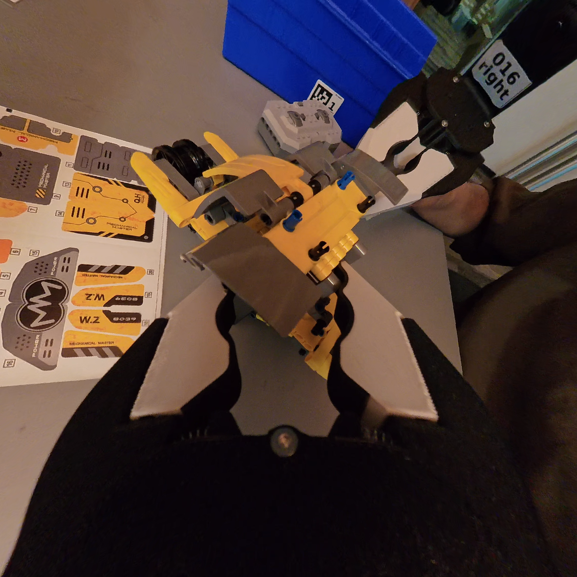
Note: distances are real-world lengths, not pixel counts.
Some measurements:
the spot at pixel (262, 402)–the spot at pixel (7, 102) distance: 29.2 centimeters
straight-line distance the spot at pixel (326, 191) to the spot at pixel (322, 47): 25.8 centimeters
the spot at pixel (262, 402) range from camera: 19.2 centimeters
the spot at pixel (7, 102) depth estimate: 17.6 centimeters
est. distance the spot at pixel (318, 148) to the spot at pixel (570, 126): 341.8 centimeters
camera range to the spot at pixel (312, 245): 10.9 centimeters
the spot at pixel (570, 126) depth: 211.8 centimeters
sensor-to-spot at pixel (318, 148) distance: 13.9 centimeters
